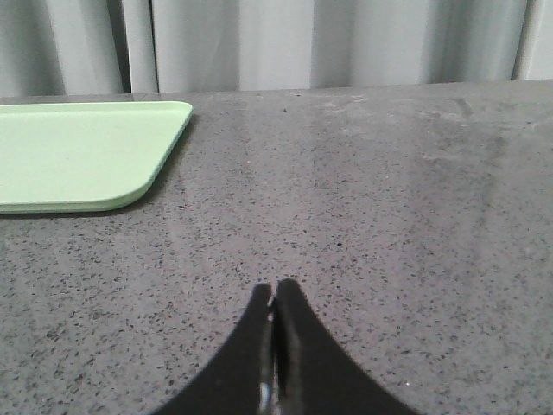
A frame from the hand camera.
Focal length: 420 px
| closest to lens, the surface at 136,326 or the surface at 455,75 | The surface at 136,326 |
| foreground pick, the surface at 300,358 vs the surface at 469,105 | The surface at 300,358 |
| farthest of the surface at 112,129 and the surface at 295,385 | The surface at 112,129 |
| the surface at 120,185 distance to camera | 35 centimetres |
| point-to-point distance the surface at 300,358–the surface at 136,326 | 16 centimetres |
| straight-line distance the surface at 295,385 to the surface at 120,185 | 32 centimetres |
